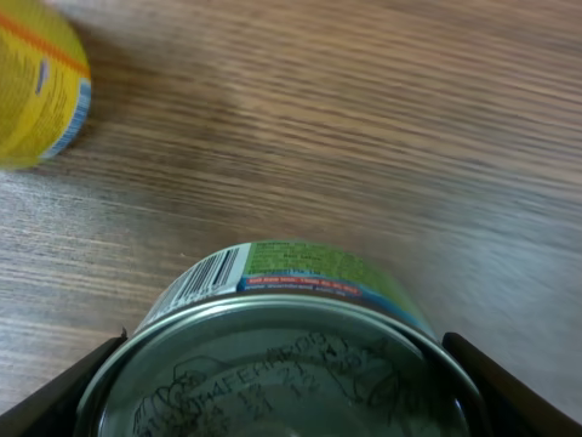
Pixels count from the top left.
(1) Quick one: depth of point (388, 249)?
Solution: Around 6.0 in.
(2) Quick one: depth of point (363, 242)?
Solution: Around 5.9 in.
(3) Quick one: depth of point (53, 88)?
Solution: Around 4.2 in.
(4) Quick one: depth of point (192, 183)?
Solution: Around 5.6 in.
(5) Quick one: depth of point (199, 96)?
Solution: Around 5.5 in.
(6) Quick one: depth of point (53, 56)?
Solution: Around 4.2 in.
